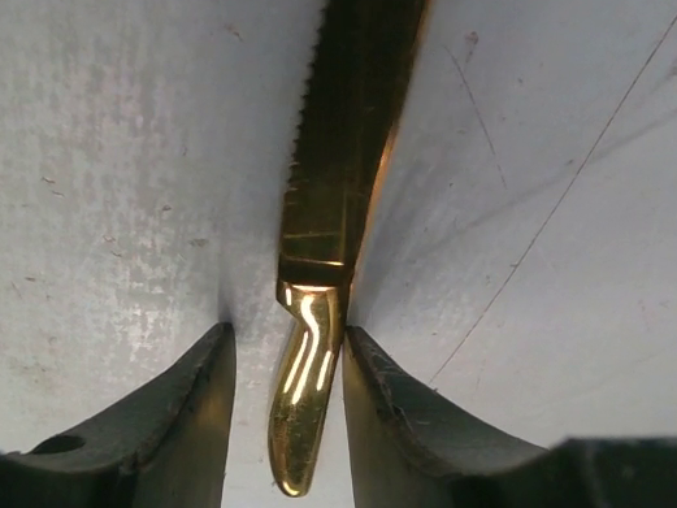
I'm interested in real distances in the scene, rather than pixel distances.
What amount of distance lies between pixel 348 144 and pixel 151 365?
8.9 cm

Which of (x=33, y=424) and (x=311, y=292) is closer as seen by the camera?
(x=311, y=292)

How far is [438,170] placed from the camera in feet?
0.391

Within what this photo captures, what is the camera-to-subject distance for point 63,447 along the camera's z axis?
69 millimetres

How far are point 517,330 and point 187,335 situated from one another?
9.0cm

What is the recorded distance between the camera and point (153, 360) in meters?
0.154

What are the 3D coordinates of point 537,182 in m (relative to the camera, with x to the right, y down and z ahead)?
(0.042, -0.015, 0.123)

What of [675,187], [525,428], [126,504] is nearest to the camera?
[126,504]

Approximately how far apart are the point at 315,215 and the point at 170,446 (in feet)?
0.206

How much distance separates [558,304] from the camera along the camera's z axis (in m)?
0.150

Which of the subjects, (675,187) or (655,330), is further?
(655,330)

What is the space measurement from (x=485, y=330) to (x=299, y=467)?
0.255 feet

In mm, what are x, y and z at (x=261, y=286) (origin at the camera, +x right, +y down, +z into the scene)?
(-19, 8, 138)

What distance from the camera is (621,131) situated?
0.381 feet

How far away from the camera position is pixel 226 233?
126 millimetres

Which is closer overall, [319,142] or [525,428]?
[319,142]

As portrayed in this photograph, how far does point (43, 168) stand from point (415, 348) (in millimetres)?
105

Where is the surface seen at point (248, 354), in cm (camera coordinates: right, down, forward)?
(-2.5, 2.8, 15.5)

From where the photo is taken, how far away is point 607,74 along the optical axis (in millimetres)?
108

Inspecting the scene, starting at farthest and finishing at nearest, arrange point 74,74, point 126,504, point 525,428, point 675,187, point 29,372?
1. point 525,428
2. point 29,372
3. point 675,187
4. point 74,74
5. point 126,504

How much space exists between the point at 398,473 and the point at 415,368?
9.3cm

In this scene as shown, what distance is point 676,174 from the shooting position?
0.124 meters

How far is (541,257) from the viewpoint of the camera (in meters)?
0.138
